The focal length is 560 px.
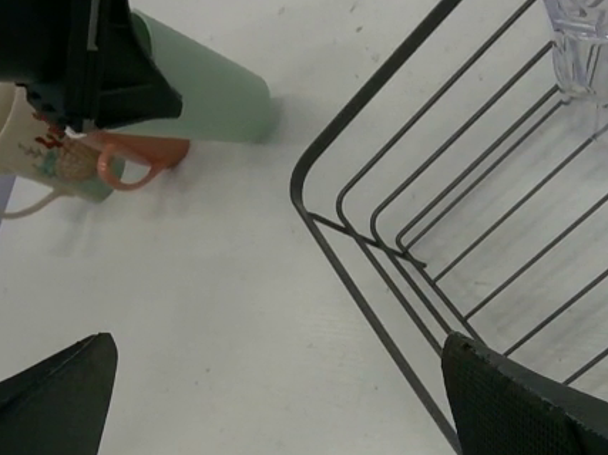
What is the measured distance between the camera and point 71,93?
0.997 ft

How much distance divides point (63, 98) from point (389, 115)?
0.764 ft

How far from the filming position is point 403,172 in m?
0.406

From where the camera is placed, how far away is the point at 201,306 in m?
0.480

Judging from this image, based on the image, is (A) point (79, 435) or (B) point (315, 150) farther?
(B) point (315, 150)

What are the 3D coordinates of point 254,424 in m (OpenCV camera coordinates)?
(-0.037, 0.146, 0.404)

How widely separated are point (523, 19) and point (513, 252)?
0.167 m

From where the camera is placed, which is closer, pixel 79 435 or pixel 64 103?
pixel 79 435

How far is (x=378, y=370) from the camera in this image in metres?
0.363

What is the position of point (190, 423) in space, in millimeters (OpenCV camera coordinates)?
(-92, 159, 441)

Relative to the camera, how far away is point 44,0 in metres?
0.283

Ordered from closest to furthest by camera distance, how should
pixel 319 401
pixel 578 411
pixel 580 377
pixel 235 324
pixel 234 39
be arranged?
pixel 578 411 < pixel 580 377 < pixel 319 401 < pixel 235 324 < pixel 234 39

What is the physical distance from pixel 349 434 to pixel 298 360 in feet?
0.221

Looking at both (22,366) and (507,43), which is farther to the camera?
(22,366)

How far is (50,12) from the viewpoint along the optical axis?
0.938 feet

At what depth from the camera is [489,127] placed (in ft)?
1.240

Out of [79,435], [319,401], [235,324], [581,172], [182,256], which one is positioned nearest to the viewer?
[79,435]

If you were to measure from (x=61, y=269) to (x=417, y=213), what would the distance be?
44.4 cm

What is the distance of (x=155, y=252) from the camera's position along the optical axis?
544 mm

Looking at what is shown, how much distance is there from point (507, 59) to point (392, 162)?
10.2 cm

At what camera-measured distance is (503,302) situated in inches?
13.03

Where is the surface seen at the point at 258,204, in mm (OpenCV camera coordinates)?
(-39, -20, 483)

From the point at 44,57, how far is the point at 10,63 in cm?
1.8
